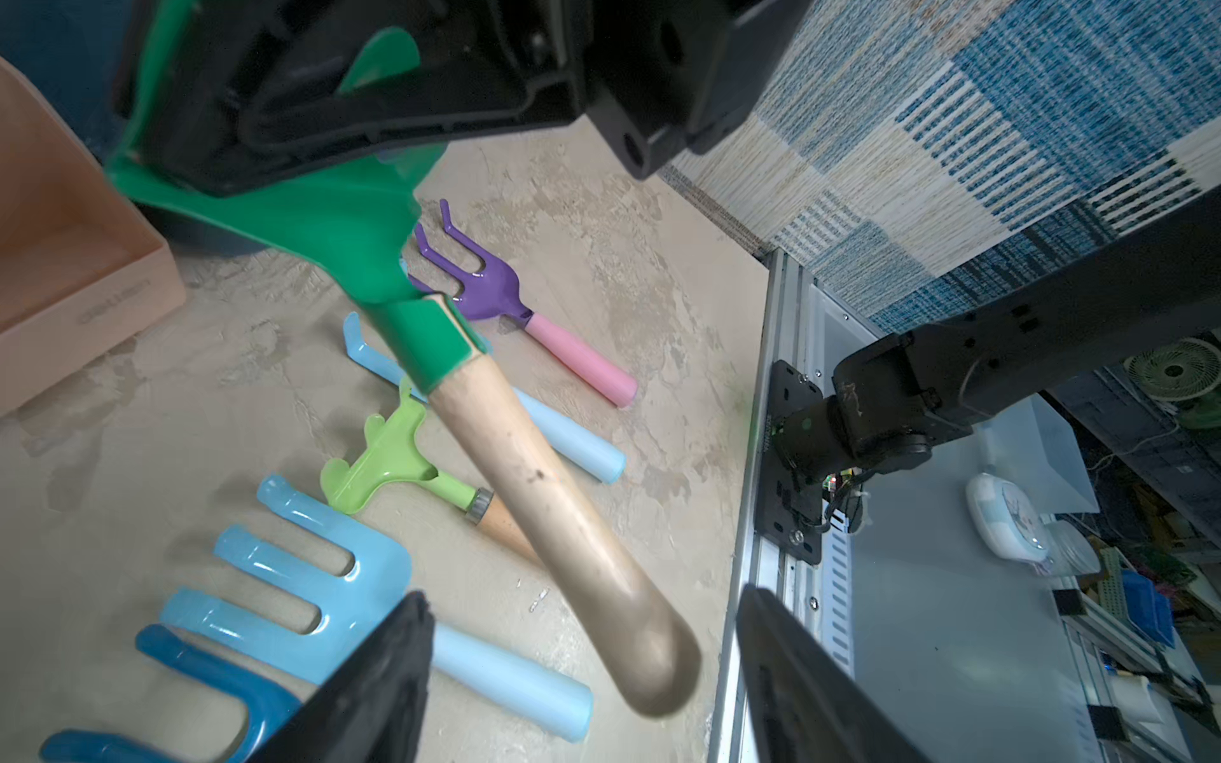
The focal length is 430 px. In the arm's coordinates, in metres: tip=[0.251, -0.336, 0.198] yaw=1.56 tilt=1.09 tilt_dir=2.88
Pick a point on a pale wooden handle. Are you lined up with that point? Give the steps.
Pale wooden handle: pixel (498, 526)
Going straight down, the gripper lands at: (591, 612)
Offset right in the image ≈ 0.018 m, after correcting for the viewing angle (in raw pixels, the point is left of the landing spot)
Offset up in the image ≈ 0.054 m
Image right, in the arm's axes = (cos(yaw), sin(yaw)) = (cos(1.56), sin(1.56)) = (0.011, 1.000)
Image up, in the arm's axes = (-sin(yaw), cos(yaw)) = (-1.000, 0.011)
Move = offset right × image right + offset up × image up = 0.018 × (0.011, 1.000) + 0.054 × (-1.000, 0.011) = (-0.054, 0.019) m
Goal = tip + move = (0.251, -0.336) + (-0.054, 0.019) = (0.197, -0.317) m
Length of the move = √((-0.054)² + 0.019²) = 0.057 m
Lined up (within 0.02 m)? 0.057 ≥ 0.02, so no
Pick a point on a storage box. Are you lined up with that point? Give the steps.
Storage box: pixel (91, 266)
Going straight down, the gripper lands at: (591, 612)
Offset right in the image ≈ -0.208 m
Offset up in the image ≈ 0.151 m
Image right, in the arm's axes = (cos(yaw), sin(yaw)) = (cos(1.56), sin(1.56)) = (0.011, 1.000)
Image up, in the arm's axes = (-sin(yaw), cos(yaw)) = (-1.000, 0.011)
Move = offset right × image right + offset up × image up = -0.208 × (0.011, 1.000) + 0.151 × (-1.000, 0.011) = (-0.153, -0.206) m
Goal = tip + move = (0.251, -0.336) + (-0.153, -0.206) = (0.098, -0.542) m
Length of the move = √((-0.153)² + (-0.206)²) = 0.257 m
Lined up (within 0.02 m)? 0.257 ≥ 0.02, so no
